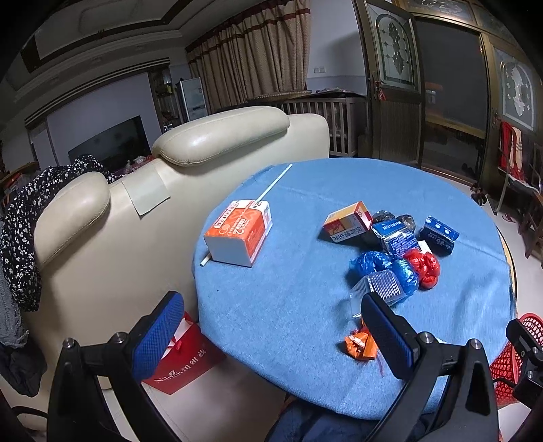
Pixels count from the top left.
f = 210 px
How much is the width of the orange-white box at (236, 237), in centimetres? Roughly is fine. 10 centimetres
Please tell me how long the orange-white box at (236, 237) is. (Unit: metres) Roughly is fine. 0.14 metres
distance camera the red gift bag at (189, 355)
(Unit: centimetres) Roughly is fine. 63 centimetres
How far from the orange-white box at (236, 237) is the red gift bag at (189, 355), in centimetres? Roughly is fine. 57 centimetres
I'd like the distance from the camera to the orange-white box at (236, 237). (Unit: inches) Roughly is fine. 14 inches
